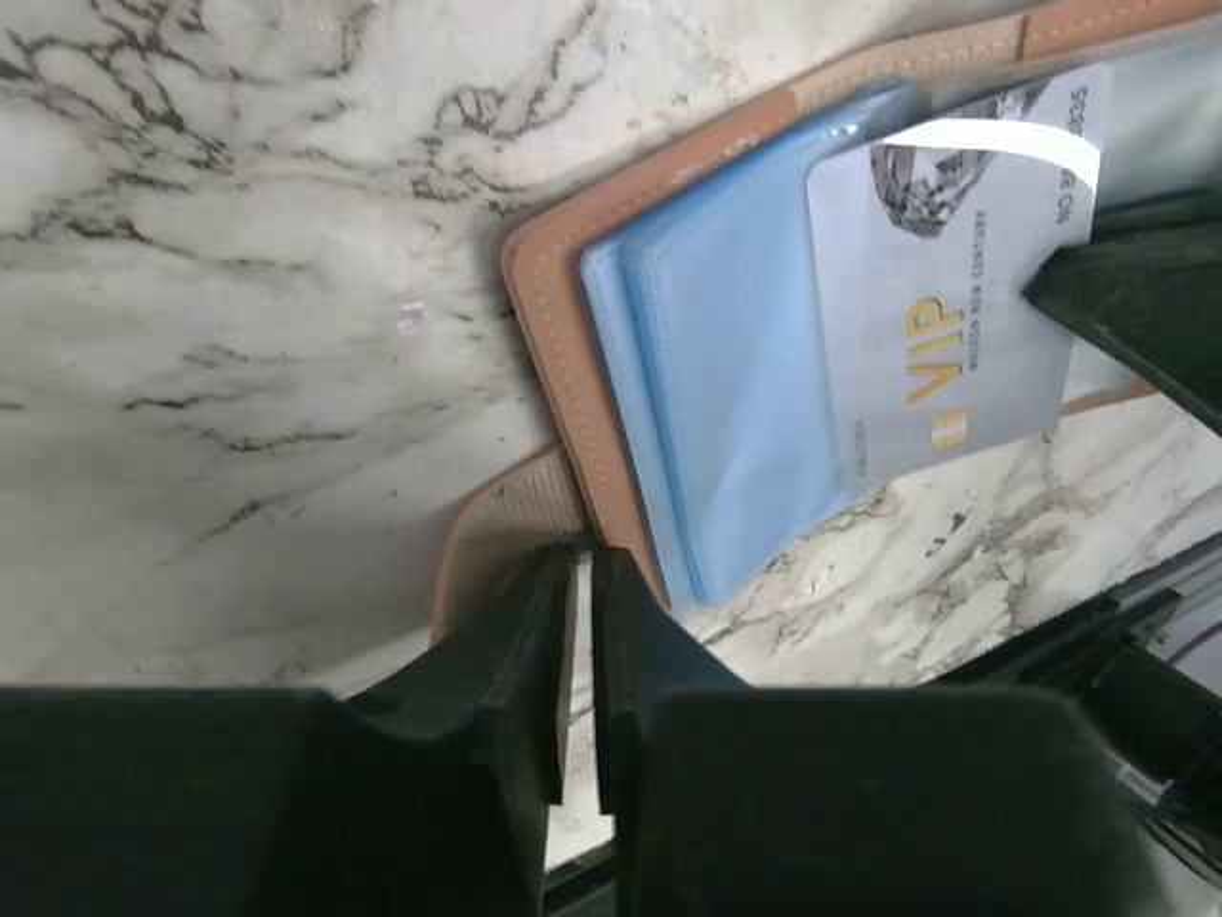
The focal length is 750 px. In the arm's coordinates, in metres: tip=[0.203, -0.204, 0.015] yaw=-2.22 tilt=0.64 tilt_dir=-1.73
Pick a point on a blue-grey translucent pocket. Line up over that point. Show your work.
Blue-grey translucent pocket: pixel (701, 295)
Spot straight below the gripper: (576, 555)
Error right in the image ~ 0.019 m
Error up in the image ~ 0.054 m
Image right, in the arm's axes = (cos(yaw), sin(yaw)) = (cos(-2.22), sin(-2.22)) = (-0.605, -0.797)
Image up, in the arm's axes = (-sin(yaw), cos(yaw)) = (0.797, -0.605)
Move = error right * image right + error up * image up = 0.019 * (-0.605, -0.797) + 0.054 * (0.797, -0.605) = (0.032, -0.048) m
New position = tip + move = (0.203, -0.204) + (0.032, -0.048) = (0.235, -0.252) m
Length of the move = sqrt(0.032**2 + (-0.048)**2) = 0.058 m
Lined up to begin with (within 0.02 m)? 0.058 >= 0.02, so no
